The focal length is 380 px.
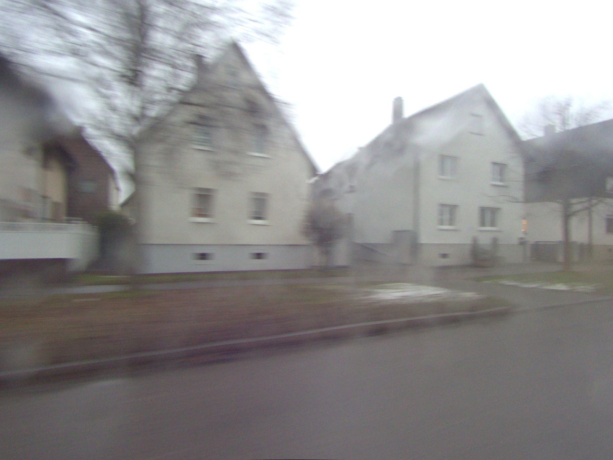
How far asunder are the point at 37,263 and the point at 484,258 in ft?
66.2

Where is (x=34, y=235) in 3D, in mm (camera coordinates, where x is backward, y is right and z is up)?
(-10908, -7993, -152)

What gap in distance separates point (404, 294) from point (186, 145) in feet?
34.5

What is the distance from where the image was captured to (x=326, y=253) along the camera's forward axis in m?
18.1

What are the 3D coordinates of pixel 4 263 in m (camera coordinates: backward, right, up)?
(-10.45, -8.53, -0.90)

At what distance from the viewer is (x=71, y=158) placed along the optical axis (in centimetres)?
2706

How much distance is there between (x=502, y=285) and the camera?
11.5 metres

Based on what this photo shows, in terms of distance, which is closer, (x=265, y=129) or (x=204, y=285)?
(x=265, y=129)

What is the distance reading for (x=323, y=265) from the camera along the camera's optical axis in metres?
15.0

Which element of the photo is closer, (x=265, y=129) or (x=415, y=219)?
(x=265, y=129)

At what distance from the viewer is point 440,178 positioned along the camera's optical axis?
21.1m

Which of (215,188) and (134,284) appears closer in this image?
(134,284)

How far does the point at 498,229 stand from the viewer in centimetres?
2324

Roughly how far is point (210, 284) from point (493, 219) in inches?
799

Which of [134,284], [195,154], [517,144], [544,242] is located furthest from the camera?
[544,242]

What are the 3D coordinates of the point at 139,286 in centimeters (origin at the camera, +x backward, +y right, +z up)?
(-762, -341, -111)

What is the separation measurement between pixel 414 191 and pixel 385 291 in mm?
13347

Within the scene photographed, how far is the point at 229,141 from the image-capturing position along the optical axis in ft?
51.4

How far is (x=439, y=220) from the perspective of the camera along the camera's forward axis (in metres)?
21.4

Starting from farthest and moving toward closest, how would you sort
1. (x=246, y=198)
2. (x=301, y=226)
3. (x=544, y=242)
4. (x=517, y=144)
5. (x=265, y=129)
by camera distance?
(x=544, y=242) → (x=517, y=144) → (x=301, y=226) → (x=246, y=198) → (x=265, y=129)

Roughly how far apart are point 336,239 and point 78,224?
1091 cm

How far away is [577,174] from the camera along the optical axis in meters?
15.2

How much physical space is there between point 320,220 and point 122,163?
8.56 meters
